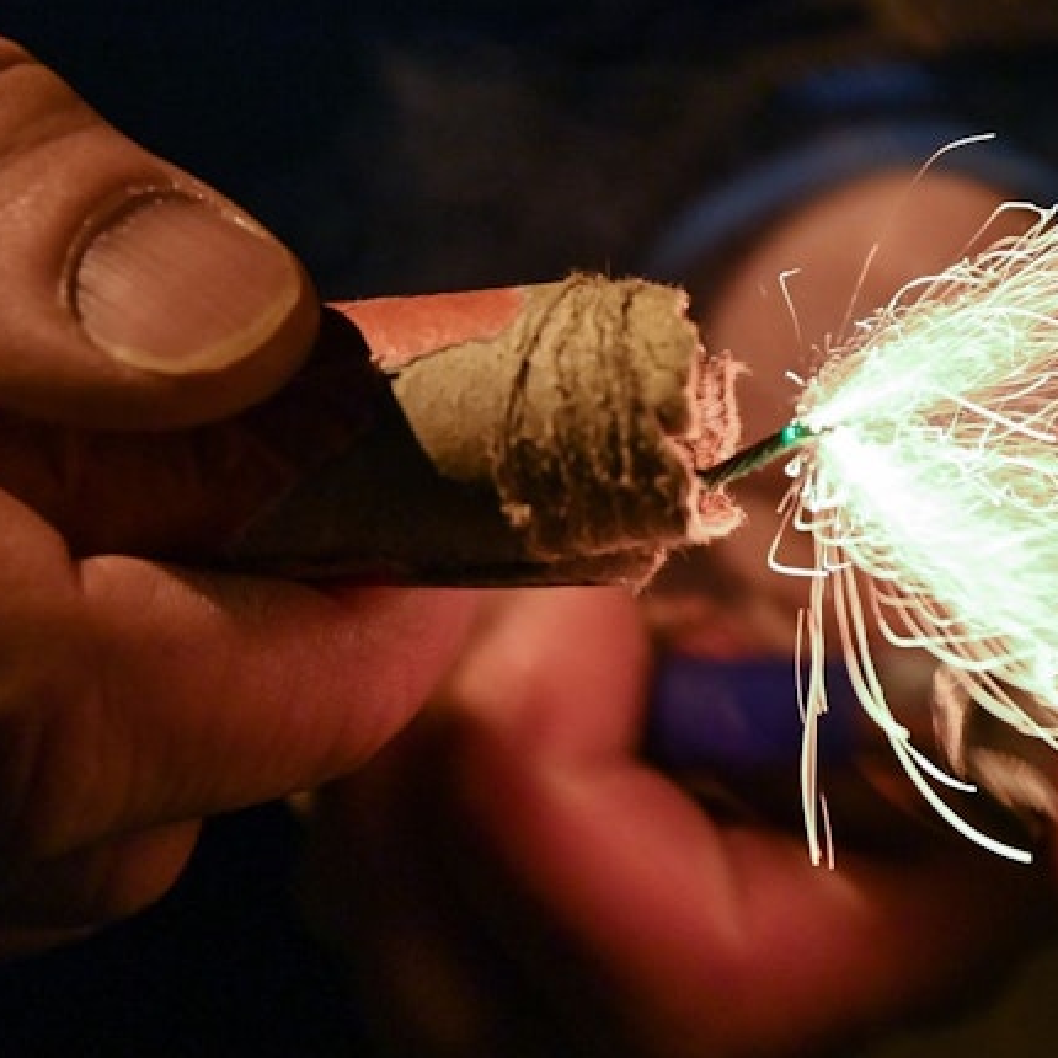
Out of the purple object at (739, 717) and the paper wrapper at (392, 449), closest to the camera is the paper wrapper.
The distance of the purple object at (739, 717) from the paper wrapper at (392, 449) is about 5.7 centimeters.
